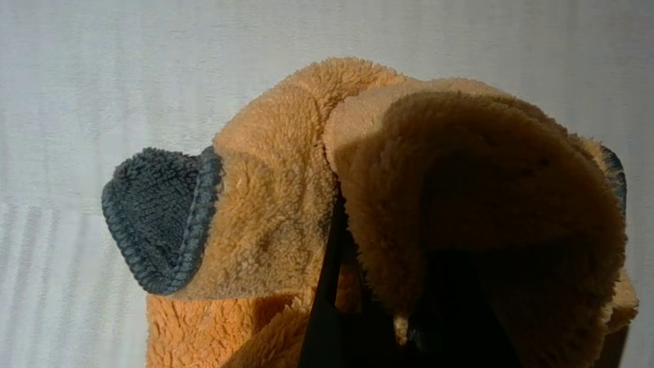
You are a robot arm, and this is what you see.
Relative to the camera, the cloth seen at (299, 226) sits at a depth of 10.9 centimetres.
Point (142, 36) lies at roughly 15.0 centimetres from the camera.
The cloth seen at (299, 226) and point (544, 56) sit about 12.4 centimetres from each other.
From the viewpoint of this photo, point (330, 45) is 14.2 centimetres away.
